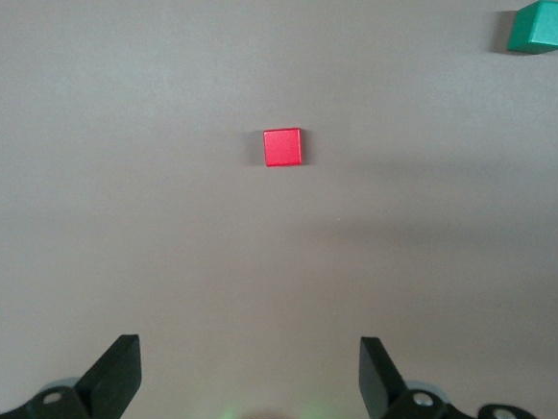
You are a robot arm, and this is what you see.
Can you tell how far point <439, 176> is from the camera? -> 56.7 cm.
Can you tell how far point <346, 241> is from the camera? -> 59.7 cm.
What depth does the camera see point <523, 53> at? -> 52.1 cm.
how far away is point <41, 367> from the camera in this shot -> 67.7 cm.
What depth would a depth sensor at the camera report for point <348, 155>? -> 56.4 cm.
